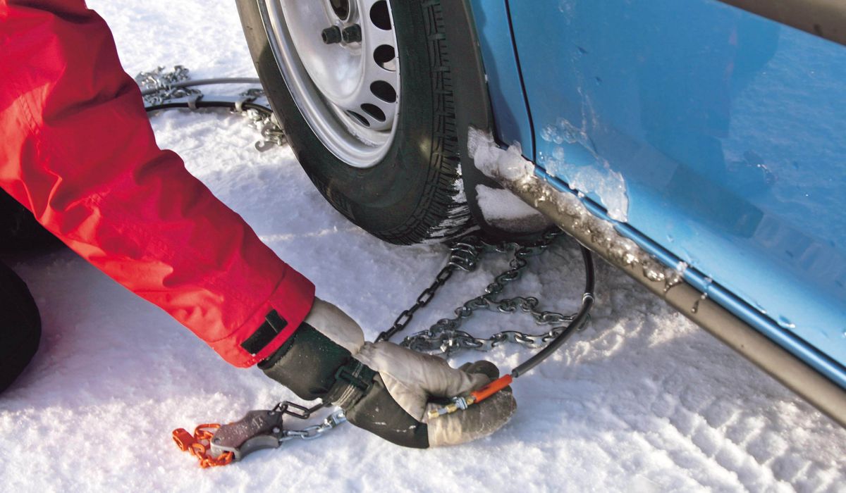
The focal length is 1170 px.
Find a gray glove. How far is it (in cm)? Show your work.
Pixel: (385, 382)
Opposite edges: (282, 346), (503, 422)
Apparent span = sqrt((503 - 282)^2 + (422 - 346)^2) = 234 px
True span: about 24.5 cm
Distance from the camera = focal length * true span / apparent span = 1170 * 24.5 / 234 = 122.5 cm
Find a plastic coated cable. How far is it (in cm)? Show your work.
Pixel: (572, 325)
Opposite edges: (516, 377), (592, 256)
Apparent span = sqrt((592 - 516)^2 + (377 - 256)^2) = 143 px
True span: about 16.3 cm
Distance from the camera = focal length * true span / apparent span = 1170 * 16.3 / 143 = 133.4 cm
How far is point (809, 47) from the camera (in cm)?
92.9
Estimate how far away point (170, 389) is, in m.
1.371
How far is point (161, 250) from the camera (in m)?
1.154
